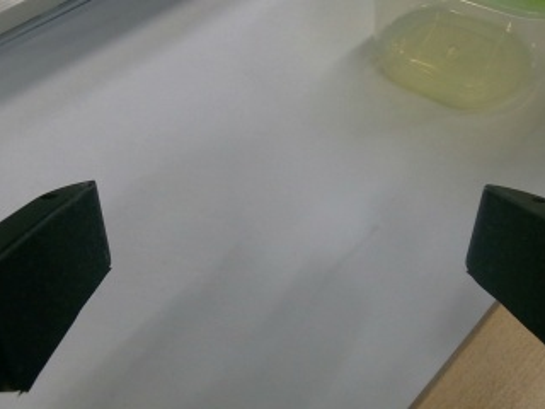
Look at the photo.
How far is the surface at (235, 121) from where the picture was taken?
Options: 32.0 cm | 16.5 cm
16.5 cm
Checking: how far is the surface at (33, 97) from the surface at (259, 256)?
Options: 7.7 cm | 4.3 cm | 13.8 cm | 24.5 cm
13.8 cm
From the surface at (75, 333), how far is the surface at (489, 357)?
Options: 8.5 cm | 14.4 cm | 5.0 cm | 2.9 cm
14.4 cm
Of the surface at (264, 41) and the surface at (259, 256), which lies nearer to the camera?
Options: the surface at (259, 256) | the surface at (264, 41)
the surface at (259, 256)
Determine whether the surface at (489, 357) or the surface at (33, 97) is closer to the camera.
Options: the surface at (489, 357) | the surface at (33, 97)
the surface at (489, 357)
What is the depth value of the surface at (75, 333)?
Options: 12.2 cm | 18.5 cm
12.2 cm
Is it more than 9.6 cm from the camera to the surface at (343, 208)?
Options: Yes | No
Yes
